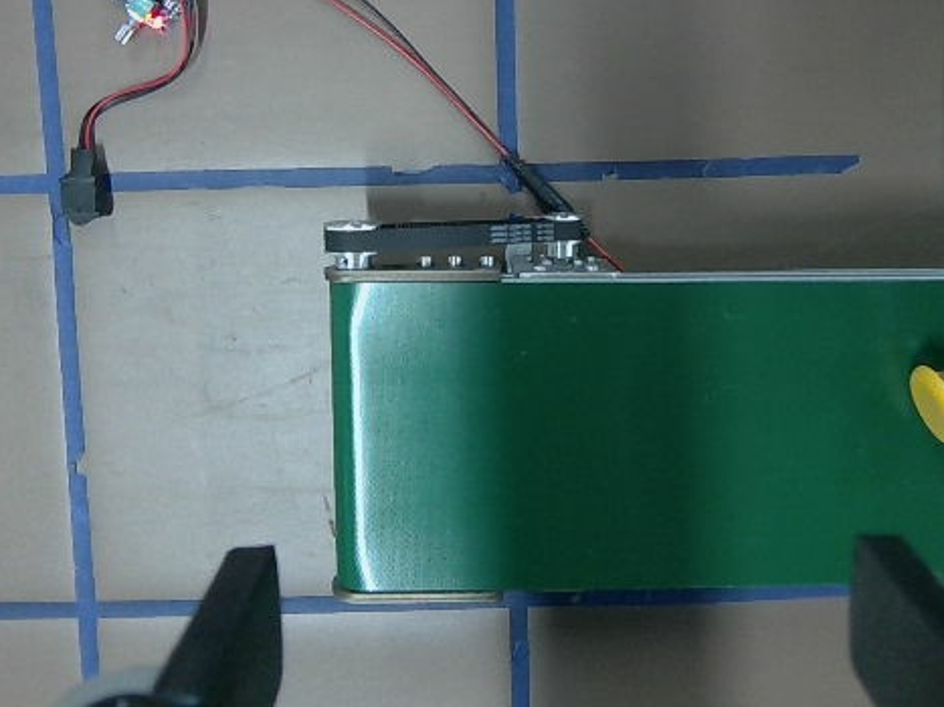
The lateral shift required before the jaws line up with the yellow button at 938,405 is 19 centimeters to the right.
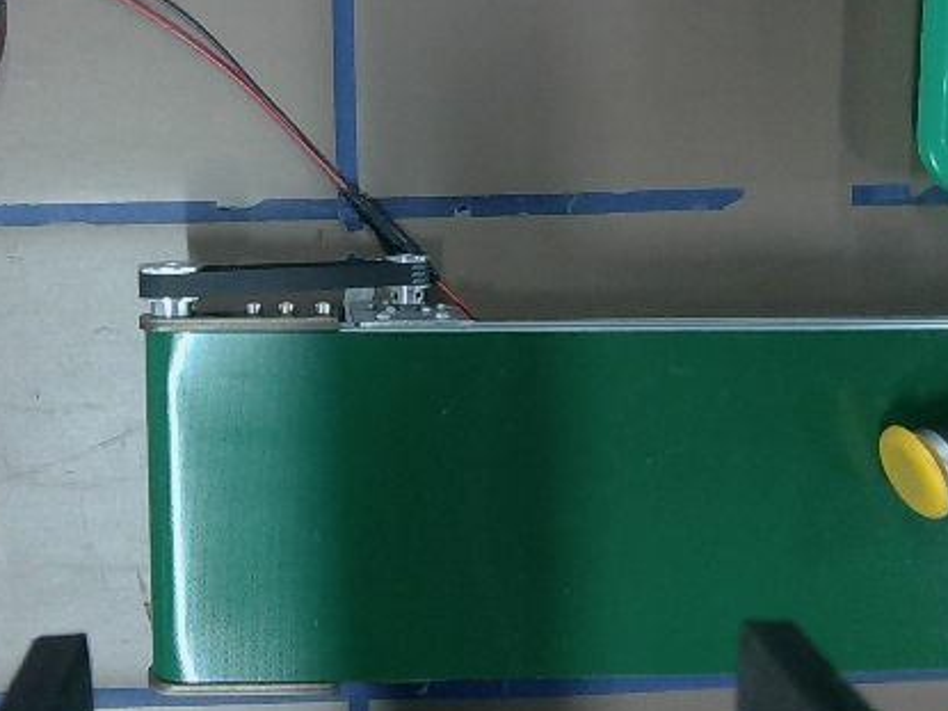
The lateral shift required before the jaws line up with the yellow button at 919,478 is 23 centimeters to the right.
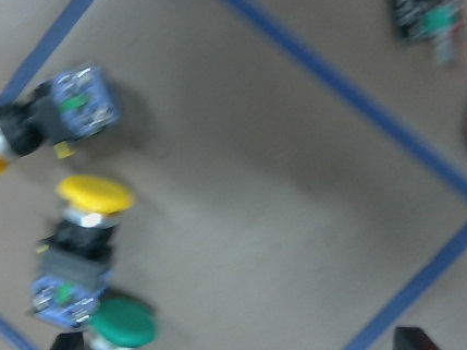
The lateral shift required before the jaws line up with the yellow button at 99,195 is 7 centimeters to the left.
